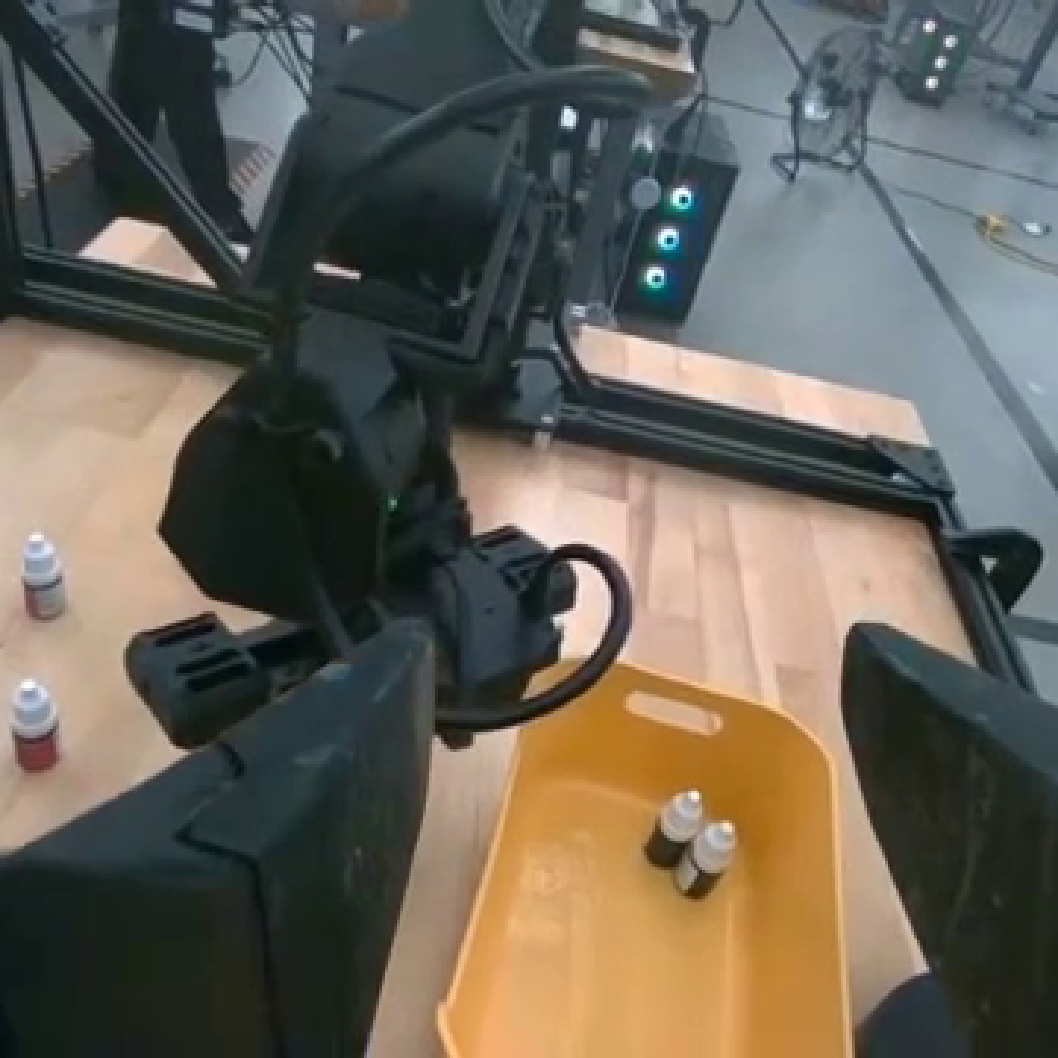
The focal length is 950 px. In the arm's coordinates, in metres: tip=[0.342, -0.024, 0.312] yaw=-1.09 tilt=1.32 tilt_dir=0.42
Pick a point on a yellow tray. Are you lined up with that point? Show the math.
Yellow tray: at (609, 968)
Spot straight below the gripper: below the image
Error right in the image ≈ 0.093 m
Error up in the image ≈ 0.148 m
Image right, in the arm's axes = (cos(yaw), sin(yaw)) = (cos(-1.09), sin(-1.09)) = (0.462, -0.887)
Image up, in the arm's axes = (-sin(yaw), cos(yaw)) = (0.887, 0.462)
Move = error right × image right + error up × image up = 0.093 × (0.462, -0.887) + 0.148 × (0.887, 0.462) = (0.174, -0.014) m
New position = tip + move = (0.342, -0.024) + (0.174, -0.014) = (0.516, -0.038) m
Length of the move = √(0.174² + (-0.014)²) = 0.175 m
Lined up (within 0.02 m)? 0.175 ≥ 0.02, so no
